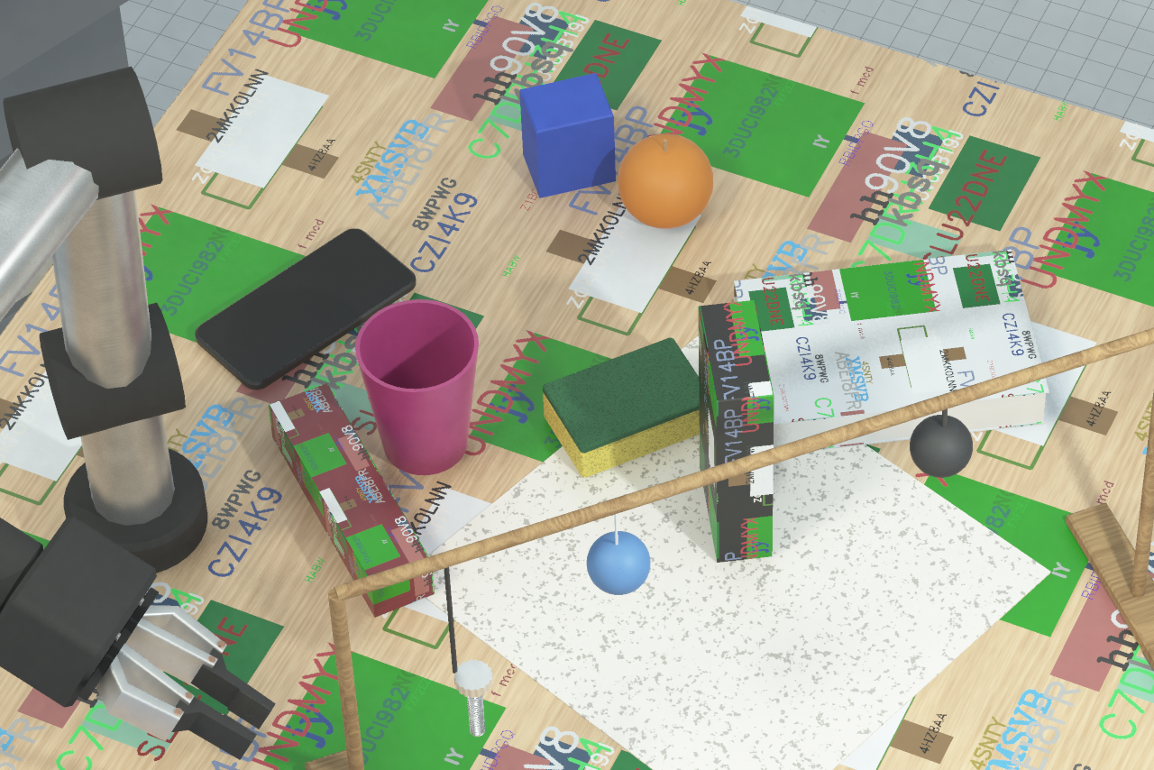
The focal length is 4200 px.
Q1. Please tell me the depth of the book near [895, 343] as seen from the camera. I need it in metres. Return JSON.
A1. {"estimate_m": 2.96}

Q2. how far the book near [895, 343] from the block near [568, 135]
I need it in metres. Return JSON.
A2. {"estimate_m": 0.30}

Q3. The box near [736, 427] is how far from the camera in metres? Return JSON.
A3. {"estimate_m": 2.77}

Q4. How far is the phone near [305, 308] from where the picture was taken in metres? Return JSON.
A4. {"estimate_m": 3.04}

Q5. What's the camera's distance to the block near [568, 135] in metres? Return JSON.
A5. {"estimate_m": 3.07}

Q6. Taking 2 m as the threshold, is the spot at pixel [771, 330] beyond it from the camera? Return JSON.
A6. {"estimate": true}

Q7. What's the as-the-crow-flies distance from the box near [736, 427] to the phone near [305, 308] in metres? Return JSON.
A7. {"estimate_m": 0.41}

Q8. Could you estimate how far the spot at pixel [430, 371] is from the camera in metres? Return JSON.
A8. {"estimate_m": 2.95}

